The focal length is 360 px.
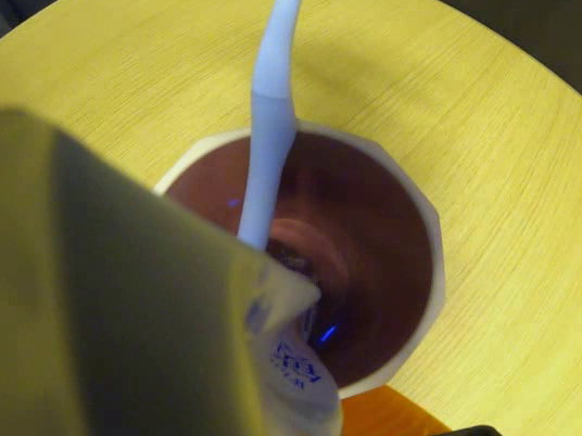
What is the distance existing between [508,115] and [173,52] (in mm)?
283

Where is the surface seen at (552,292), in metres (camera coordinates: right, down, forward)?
(0.174, 0.058, 0.179)

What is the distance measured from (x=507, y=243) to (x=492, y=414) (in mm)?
127

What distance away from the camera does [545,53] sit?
0.221m

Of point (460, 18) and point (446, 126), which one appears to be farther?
point (460, 18)

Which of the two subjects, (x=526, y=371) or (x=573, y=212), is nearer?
(x=526, y=371)

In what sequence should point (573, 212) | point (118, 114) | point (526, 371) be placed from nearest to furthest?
point (526, 371) < point (573, 212) < point (118, 114)

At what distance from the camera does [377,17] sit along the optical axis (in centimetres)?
25.8

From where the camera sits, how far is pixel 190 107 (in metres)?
0.235

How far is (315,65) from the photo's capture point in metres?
0.242

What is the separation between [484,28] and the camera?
0.828 ft

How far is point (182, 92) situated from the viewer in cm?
24.0

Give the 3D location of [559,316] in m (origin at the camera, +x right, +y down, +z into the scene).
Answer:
(0.180, 0.077, 0.172)

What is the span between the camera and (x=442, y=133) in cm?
21.8

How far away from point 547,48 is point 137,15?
0.408 meters

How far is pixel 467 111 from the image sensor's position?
0.224m

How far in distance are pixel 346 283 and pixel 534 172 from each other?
0.173m

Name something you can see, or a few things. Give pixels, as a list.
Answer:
- toothpaste [93, 346]
- toothbrush [278, 62]
